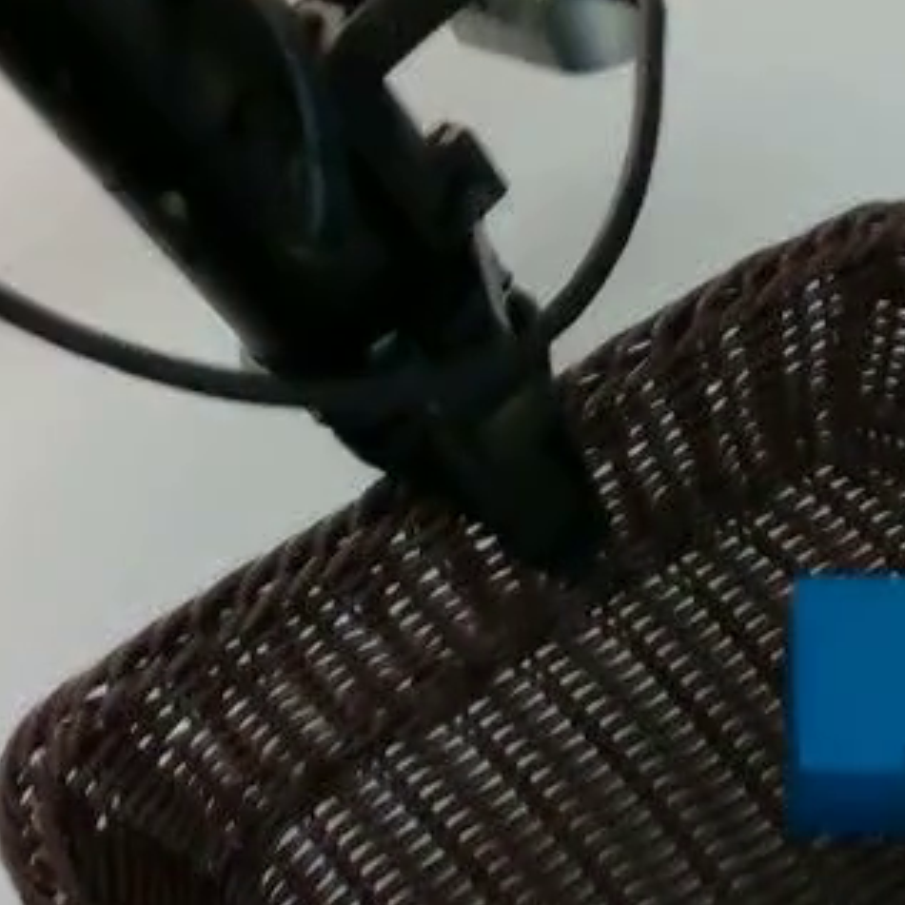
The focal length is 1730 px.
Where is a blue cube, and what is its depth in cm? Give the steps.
Location: (900, 660)
Endpoints: (902, 578), (902, 835)
Apparent size = 835 - 578 = 257 px
Actual size ≈ 7.1 cm
Depth = focal length × actual size / apparent size = 1730 × 7.1 / 257 = 47.8 cm
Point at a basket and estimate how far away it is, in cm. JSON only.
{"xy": [423, 903], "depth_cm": 48.5}
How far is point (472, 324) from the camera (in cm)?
37.6
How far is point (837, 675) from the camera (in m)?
0.453
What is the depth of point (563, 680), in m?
0.517
